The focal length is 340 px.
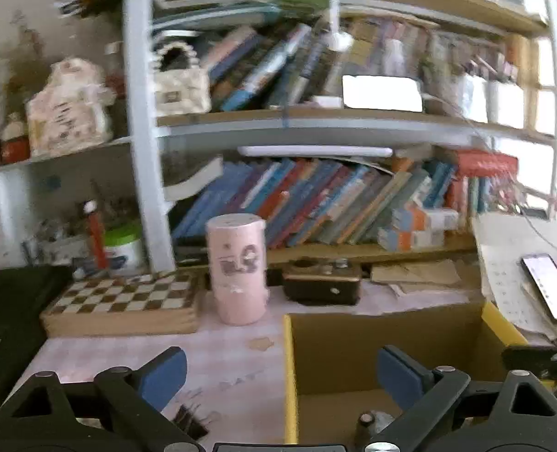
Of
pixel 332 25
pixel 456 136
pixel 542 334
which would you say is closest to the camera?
pixel 542 334

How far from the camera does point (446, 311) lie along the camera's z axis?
0.339m

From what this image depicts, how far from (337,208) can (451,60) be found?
41.6cm

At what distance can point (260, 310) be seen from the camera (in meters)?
0.542

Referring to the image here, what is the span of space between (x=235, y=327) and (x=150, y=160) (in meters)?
0.323

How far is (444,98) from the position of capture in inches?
24.21

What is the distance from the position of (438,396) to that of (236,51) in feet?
2.184

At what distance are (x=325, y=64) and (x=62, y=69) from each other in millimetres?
510

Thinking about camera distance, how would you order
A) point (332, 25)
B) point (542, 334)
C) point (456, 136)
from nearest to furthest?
1. point (542, 334)
2. point (332, 25)
3. point (456, 136)

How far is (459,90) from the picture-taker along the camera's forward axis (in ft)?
1.939

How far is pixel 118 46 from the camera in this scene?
2.010 ft

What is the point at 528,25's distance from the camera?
23.07 inches

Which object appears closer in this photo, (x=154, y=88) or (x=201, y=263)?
(x=154, y=88)

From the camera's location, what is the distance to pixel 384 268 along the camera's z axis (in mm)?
687

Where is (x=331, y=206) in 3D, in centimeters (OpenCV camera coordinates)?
(11.2, -4.2, 72.4)

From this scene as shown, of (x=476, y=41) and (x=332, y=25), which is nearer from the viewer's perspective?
(x=332, y=25)

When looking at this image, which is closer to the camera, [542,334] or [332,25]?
[542,334]

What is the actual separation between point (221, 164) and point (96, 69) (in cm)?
31.2

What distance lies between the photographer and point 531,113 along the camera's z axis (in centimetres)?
67.3

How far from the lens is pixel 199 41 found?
0.573 meters

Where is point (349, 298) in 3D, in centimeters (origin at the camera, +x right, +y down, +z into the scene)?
(12.1, 12.1, 56.7)

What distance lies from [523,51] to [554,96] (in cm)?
13.7

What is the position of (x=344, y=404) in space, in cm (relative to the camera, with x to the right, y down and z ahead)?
(7.7, 20.5, 35.5)
